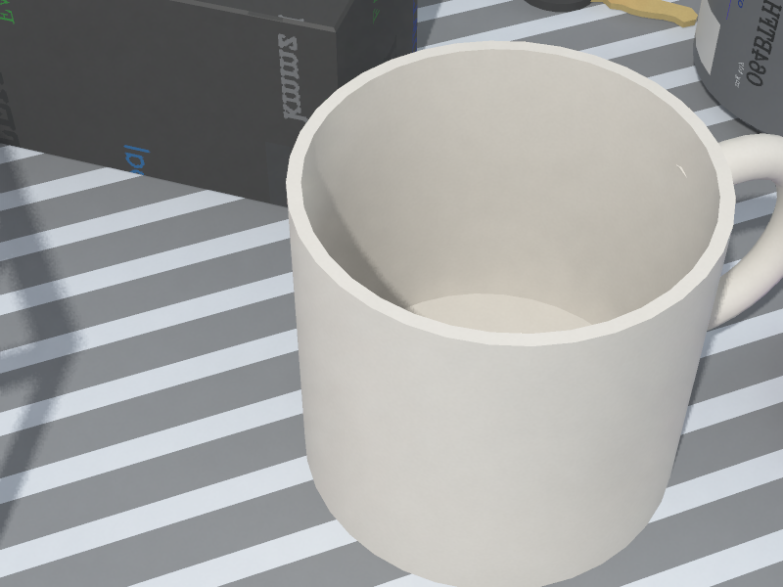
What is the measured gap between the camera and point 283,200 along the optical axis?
0.391 m

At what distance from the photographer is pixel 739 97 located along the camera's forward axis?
406 mm

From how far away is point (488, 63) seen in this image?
31.0cm

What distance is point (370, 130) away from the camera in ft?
1.018

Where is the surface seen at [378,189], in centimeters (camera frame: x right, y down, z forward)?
(-0.3, -2.4, 32.5)

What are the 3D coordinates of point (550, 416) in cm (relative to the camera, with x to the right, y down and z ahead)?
(3.0, 2.3, 26.5)

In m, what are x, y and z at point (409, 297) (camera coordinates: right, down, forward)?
(0.005, 0.001, 0.360)

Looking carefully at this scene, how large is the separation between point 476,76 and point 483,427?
0.087 metres

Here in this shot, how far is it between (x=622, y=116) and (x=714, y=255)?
0.055 meters

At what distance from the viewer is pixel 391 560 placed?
12.34 inches

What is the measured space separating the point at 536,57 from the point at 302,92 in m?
0.075

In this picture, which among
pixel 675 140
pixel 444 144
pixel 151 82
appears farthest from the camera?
pixel 151 82

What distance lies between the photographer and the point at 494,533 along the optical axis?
11.56 inches

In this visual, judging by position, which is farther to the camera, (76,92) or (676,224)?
(76,92)

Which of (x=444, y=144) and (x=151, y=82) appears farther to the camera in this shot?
(x=151, y=82)

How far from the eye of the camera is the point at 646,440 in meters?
0.287

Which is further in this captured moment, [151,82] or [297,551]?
[151,82]

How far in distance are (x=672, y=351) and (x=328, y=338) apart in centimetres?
6.7

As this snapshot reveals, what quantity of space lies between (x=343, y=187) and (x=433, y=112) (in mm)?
27

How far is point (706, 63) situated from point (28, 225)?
202mm

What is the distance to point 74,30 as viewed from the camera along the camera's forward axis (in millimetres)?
369

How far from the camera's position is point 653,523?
0.322 m

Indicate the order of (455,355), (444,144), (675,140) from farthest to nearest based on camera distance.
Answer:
(444,144) > (675,140) > (455,355)
